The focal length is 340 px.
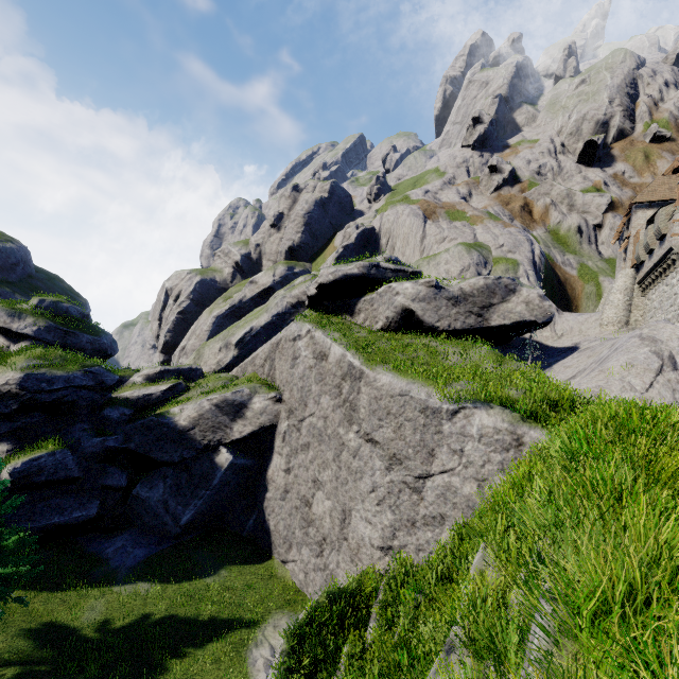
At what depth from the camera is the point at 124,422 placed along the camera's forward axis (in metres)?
25.6

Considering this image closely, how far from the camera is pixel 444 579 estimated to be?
10367 millimetres

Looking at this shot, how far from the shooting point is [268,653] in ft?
58.7

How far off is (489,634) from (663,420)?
17.3 ft

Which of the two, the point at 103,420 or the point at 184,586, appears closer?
the point at 184,586

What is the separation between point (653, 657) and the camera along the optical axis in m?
2.72

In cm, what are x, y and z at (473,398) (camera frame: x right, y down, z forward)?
(600, 263, 1519)

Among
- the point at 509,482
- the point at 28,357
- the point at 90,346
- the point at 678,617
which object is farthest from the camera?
the point at 90,346

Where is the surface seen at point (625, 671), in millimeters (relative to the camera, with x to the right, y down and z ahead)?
(2332, 2705, 2770)

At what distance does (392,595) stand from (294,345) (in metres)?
16.4

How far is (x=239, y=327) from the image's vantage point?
3966 centimetres

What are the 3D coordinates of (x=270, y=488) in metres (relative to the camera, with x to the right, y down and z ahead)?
(-5.65, 12.12, 27.59)

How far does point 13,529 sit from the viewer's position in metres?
15.4

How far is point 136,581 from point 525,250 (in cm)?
4895

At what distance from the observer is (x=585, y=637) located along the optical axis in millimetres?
3182

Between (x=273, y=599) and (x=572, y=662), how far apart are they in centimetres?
2366

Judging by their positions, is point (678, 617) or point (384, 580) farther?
point (384, 580)

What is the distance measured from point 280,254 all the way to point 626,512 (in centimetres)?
6582

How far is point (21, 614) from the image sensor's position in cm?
1805

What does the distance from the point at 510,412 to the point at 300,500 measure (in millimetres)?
16515

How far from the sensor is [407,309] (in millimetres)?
24844

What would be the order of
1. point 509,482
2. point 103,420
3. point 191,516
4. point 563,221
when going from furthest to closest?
point 563,221, point 191,516, point 103,420, point 509,482

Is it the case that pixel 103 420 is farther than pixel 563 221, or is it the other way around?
pixel 563 221
